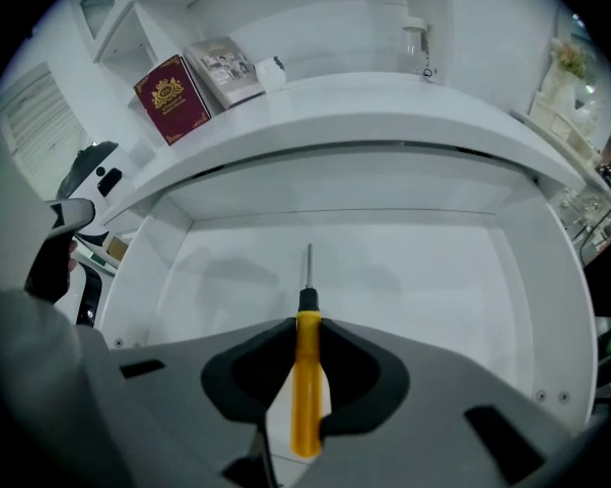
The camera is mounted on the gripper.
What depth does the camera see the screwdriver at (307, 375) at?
About 3.5 in

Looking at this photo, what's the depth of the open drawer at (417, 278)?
About 5.6 in

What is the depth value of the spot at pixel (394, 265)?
About 6.1 in

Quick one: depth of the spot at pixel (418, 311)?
About 5.0 in

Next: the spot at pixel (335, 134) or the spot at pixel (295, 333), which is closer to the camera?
The spot at pixel (335, 134)

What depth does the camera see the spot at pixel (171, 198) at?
About 8.8 in

